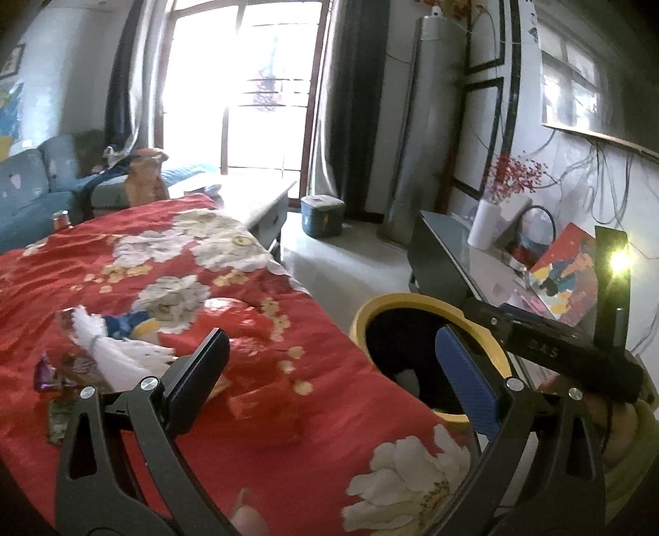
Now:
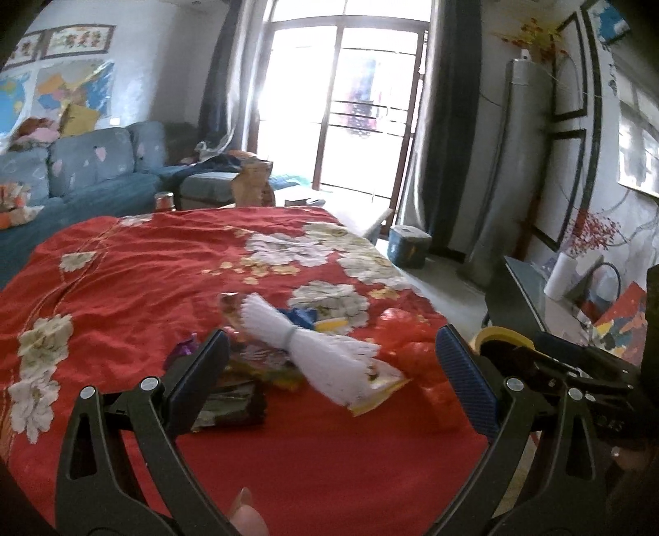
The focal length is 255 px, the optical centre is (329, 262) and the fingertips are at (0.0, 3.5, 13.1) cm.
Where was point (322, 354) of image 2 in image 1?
[110, 363]
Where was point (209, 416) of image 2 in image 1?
[59, 429]
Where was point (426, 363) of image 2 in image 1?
[232, 364]
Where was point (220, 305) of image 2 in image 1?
[60, 322]
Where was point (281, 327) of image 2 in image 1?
[87, 338]
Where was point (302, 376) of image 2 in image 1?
[110, 385]
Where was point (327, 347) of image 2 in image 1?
[113, 356]
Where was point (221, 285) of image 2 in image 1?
[80, 299]
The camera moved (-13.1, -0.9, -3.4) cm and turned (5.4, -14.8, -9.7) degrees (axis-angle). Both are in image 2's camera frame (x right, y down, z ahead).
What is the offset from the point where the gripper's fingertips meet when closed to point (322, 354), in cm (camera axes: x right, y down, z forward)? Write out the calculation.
In image 1: (110, 363)
Lens distortion: too large to triangulate
Estimated depth ≈ 19.1 cm
Right of the camera ≈ -0.6 cm
Down from the camera ≈ 7.3 cm
From the fingertips = (right, down, depth) - fingertips = (-0.6, 7.3, 19.1) - (0.0, 3.5, 13.1) = (-0.6, 3.8, 6.0) cm
Would closing now pinch that exact spot? no
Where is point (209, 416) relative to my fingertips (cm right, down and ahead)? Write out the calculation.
In image 1: (59, 429)
Lens distortion: too large to triangulate
Estimated depth ≈ 15.9 cm
Right of the camera ≈ -9.6 cm
Down from the camera ≈ 12.3 cm
From the fingertips = (right, down, depth) - fingertips = (-9.6, 12.3, 15.9) - (0.0, 3.5, 13.1) = (-9.6, 8.8, 2.8) cm
Would closing now pinch that exact spot? no
